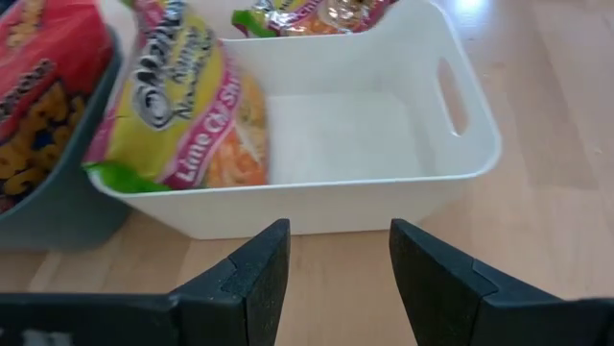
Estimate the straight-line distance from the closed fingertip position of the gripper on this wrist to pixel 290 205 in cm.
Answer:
4.6

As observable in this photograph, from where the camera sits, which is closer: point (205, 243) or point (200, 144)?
point (200, 144)

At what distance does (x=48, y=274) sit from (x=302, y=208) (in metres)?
0.180

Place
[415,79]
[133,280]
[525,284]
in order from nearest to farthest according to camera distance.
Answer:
[525,284] < [133,280] < [415,79]

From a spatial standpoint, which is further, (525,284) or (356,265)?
(356,265)

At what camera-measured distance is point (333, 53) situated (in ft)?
0.806

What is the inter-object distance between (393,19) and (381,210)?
14.4 centimetres

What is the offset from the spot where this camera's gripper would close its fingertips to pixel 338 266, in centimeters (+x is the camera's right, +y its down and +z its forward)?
(0.8, 3.9, 9.0)

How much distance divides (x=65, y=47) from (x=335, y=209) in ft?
0.522

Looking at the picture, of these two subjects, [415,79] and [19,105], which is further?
[415,79]

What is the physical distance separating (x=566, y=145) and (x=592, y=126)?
1.35 inches

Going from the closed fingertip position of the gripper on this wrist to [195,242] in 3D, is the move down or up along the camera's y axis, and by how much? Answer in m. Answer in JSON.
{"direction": "down", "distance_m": 0.026}

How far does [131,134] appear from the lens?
0.440 feet

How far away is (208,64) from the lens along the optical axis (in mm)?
183

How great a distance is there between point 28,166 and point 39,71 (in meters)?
0.047

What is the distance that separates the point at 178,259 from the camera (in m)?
0.205

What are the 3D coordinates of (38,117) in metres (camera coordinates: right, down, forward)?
(-0.135, -0.029, 0.153)

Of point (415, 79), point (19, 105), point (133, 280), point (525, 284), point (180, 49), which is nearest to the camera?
point (525, 284)

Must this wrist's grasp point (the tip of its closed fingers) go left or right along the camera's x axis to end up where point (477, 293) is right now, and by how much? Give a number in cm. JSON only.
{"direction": "right", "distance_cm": 2.2}

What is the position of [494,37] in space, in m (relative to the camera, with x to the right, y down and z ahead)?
(0.185, -0.140, 0.309)

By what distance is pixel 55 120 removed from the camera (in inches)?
6.41

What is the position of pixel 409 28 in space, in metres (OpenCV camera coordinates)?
(0.072, -0.106, 0.222)

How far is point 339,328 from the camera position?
0.598 ft

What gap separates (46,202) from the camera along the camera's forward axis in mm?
148

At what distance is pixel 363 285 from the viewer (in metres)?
0.194

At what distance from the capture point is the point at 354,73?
0.851 feet

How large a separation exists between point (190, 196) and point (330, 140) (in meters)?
0.138
